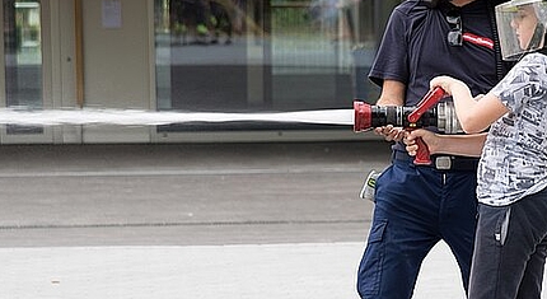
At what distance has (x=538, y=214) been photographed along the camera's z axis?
4.76 meters

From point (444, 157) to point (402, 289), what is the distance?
1.63 ft

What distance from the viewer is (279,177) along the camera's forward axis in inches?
678

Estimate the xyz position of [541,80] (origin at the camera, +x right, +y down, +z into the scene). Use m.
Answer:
(0.84, -0.21, 4.67)

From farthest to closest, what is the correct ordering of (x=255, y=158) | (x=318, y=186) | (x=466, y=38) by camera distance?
1. (x=255, y=158)
2. (x=318, y=186)
3. (x=466, y=38)

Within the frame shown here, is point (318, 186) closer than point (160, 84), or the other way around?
point (318, 186)

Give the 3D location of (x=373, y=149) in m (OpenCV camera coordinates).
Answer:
(1.37, 0.00, 20.58)

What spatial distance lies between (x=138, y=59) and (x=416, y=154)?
652 inches

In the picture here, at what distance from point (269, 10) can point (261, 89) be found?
113 cm

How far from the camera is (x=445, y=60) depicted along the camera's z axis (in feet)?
16.3

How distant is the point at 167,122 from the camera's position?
16.5 feet

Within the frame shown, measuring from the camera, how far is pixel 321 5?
2152 cm

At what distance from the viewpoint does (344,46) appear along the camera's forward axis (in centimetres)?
2156

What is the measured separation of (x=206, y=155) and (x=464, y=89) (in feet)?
49.5

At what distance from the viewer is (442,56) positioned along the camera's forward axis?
195 inches

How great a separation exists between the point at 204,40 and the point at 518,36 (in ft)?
55.1

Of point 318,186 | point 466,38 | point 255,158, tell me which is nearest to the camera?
point 466,38

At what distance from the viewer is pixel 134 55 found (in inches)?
837

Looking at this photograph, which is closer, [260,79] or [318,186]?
[318,186]

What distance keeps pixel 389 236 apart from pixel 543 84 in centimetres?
78

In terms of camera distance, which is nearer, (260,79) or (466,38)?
(466,38)

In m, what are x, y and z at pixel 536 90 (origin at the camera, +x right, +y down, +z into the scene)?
(0.82, -0.18, 4.67)

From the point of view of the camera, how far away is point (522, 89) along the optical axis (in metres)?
4.65
